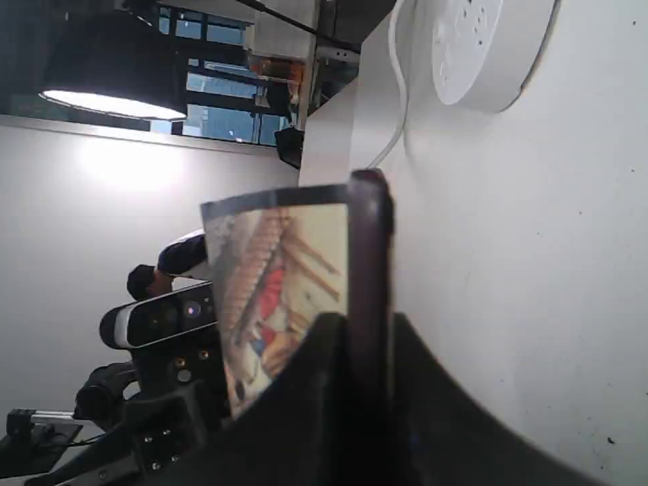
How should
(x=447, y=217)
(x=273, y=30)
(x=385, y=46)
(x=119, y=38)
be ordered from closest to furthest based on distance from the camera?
1. (x=447, y=217)
2. (x=385, y=46)
3. (x=273, y=30)
4. (x=119, y=38)

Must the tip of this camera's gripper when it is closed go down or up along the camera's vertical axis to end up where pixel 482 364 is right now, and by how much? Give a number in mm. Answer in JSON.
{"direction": "down", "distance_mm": 53}

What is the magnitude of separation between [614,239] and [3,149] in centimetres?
467.2

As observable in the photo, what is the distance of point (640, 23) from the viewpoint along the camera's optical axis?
0.246 metres

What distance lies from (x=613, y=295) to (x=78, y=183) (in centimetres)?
435.4

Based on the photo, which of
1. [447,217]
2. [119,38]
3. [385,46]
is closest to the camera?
[447,217]

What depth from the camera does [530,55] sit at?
0.336m

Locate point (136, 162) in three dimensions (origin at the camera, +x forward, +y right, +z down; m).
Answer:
(4.449, -1.338, -0.581)

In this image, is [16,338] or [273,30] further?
[16,338]

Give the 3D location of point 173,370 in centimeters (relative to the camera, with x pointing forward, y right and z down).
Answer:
(29.5, -7.0, 5.9)

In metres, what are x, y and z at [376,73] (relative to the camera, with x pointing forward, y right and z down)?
(0.841, 0.074, -0.238)

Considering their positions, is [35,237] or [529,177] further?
[35,237]

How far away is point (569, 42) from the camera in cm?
30.6

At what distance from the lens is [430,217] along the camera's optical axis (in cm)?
52.4

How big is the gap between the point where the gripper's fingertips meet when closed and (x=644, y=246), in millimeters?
164

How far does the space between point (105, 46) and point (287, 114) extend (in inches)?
48.46

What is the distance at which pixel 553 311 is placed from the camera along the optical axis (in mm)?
301

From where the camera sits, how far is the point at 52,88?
3.586 m

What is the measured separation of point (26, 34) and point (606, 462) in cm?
563.2

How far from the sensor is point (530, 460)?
0.067 m

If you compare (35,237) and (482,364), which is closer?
(482,364)

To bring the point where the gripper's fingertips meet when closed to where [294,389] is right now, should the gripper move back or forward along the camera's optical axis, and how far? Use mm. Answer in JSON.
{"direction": "back", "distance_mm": 35}

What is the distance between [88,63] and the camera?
11.790ft

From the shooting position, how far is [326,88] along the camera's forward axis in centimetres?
318.3

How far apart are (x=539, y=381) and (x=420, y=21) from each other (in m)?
0.425

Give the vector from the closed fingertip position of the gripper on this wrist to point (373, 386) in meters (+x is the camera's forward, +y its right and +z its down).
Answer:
(-0.016, 0.001, 0.001)

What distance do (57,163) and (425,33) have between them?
13.680ft
